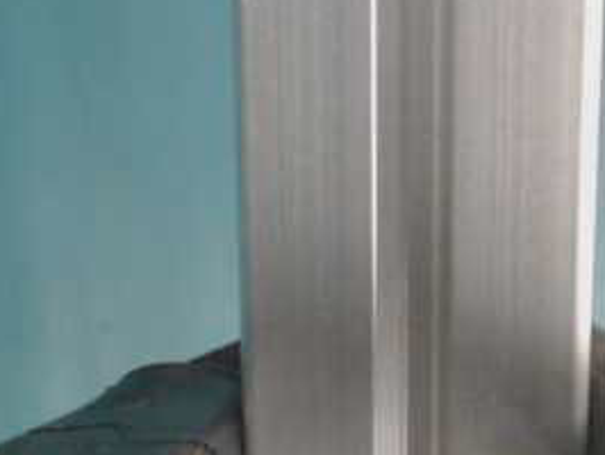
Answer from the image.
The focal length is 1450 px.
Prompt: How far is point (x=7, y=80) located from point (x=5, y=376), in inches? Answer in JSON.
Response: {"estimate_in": 3.6}

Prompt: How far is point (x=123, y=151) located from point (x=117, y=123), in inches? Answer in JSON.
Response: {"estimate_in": 0.3}

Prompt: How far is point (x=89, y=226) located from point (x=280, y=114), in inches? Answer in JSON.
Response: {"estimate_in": 13.5}

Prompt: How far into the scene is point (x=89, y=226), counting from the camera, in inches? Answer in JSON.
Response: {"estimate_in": 18.0}

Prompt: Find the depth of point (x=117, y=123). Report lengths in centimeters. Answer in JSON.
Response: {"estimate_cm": 45.1}

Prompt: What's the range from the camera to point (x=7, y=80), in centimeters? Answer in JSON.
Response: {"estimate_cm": 45.0}

